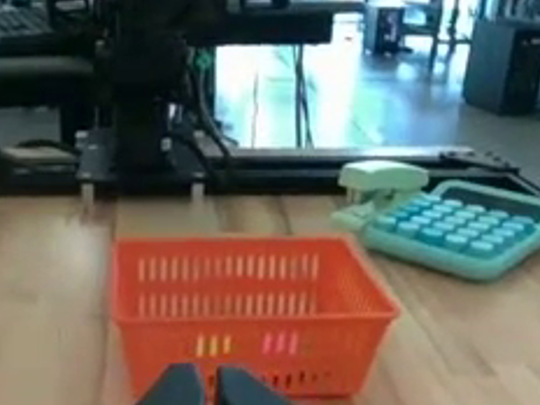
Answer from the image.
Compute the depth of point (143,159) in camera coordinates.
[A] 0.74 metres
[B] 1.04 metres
A
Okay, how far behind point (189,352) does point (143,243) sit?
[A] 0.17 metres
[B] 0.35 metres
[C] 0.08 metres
C
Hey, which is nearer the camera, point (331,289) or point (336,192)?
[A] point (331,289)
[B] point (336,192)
A
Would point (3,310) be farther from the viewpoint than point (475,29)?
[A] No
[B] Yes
A
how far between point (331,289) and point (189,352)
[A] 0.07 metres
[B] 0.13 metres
B
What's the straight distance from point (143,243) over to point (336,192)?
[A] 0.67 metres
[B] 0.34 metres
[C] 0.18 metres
B
